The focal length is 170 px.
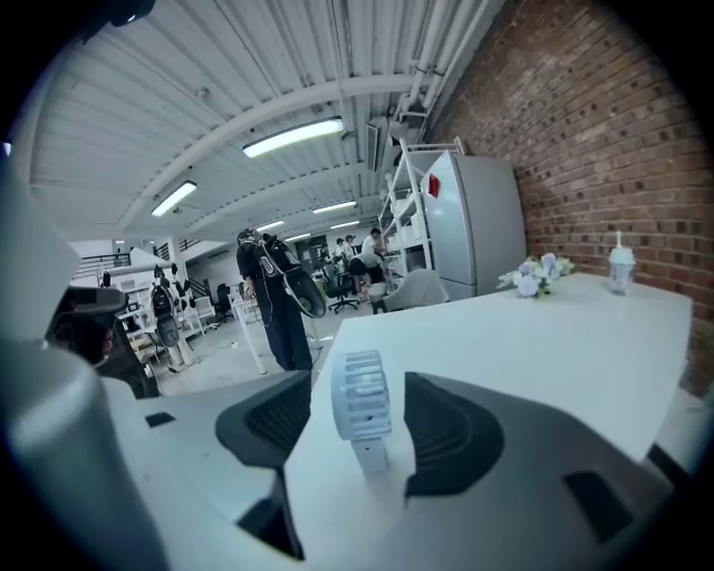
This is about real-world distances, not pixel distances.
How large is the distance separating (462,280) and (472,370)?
0.926 m

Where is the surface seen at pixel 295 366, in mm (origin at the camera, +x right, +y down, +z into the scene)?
(-607, 752, 1475)

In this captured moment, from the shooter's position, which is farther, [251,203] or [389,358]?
[251,203]

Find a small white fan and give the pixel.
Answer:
(364, 404)

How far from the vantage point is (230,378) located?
146.3 centimetres

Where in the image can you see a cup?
[620,265]

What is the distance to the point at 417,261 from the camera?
2122mm

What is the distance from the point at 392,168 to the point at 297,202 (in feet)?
8.166

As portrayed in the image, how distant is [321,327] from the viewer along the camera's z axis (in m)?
2.620

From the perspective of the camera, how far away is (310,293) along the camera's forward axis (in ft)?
4.744

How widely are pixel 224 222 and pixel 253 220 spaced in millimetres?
796

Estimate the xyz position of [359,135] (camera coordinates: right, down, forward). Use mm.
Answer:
(20, -2455, 2172)

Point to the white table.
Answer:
(557,346)

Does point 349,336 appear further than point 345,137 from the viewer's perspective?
No

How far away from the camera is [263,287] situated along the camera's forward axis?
1301mm

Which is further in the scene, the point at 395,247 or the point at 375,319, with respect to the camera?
the point at 395,247

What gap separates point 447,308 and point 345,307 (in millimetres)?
3040

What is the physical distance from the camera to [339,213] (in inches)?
167.33

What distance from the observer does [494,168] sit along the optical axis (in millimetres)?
803

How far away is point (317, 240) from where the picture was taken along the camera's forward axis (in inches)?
174.31
